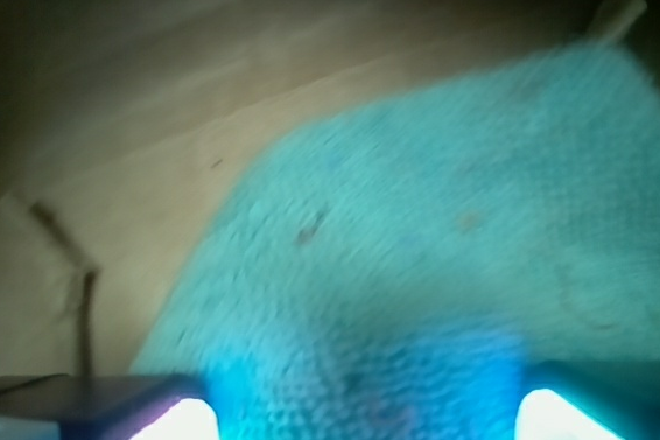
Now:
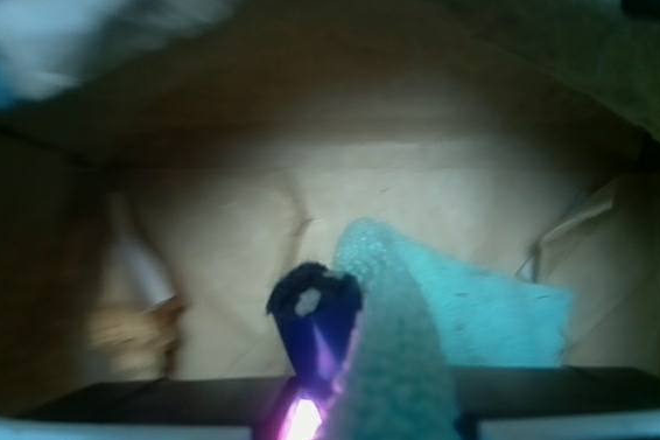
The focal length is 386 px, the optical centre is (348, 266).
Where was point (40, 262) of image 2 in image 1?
out of view
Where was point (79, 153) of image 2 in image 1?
out of view
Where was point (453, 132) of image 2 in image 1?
[304, 13]
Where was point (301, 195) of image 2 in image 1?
[70, 232]
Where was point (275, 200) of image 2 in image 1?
[29, 259]
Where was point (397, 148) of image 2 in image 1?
[214, 80]
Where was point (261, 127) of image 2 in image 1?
out of view
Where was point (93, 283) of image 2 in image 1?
out of view
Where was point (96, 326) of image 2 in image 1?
out of view
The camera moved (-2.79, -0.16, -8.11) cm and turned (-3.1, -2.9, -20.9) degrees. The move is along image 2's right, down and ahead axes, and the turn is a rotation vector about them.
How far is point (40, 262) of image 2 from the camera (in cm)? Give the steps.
Same point in image 1: out of view, so can't triangulate
Estimated depth ≈ 14.5 cm
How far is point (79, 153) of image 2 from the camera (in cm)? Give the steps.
Same point in image 1: out of view, so can't triangulate
Estimated depth ≈ 14.7 cm
